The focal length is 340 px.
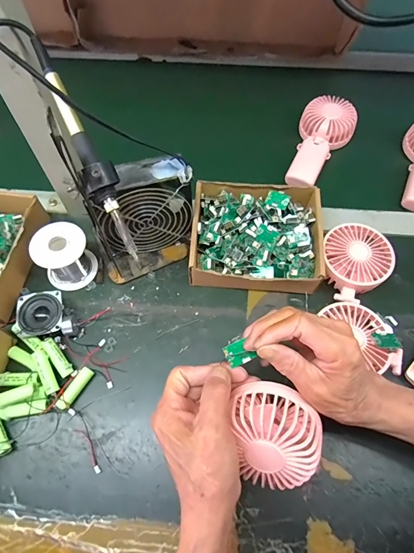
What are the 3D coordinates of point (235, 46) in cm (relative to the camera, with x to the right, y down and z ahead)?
(5.5, -44.6, 66.8)

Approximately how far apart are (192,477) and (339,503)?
19.2 cm

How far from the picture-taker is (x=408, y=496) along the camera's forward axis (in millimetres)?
346

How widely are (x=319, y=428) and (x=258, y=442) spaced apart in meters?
0.05

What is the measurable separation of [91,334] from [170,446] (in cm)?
20.5

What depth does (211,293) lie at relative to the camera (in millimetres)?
450

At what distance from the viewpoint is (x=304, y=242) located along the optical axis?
42.4 cm

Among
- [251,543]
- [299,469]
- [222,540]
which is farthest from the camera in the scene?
[251,543]

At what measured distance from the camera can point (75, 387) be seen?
385 mm

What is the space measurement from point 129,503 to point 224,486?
6.06 inches

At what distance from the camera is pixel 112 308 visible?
1.445ft

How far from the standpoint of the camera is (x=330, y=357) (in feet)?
0.88

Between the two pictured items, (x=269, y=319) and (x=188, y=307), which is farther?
(x=188, y=307)

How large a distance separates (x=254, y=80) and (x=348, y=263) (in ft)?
1.52

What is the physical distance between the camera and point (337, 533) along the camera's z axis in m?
0.34

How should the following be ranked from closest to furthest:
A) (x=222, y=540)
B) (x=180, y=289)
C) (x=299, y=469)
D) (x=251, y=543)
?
1. (x=222, y=540)
2. (x=299, y=469)
3. (x=251, y=543)
4. (x=180, y=289)

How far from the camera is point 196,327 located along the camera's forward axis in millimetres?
430

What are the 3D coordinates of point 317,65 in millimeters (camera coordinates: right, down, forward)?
(217, -412, 672)

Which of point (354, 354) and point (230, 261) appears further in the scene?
point (230, 261)

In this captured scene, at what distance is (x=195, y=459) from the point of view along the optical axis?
252mm

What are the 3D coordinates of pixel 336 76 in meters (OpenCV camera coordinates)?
(0.257, -0.396, 0.681)

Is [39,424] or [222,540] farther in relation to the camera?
[39,424]

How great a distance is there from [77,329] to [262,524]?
0.954 ft
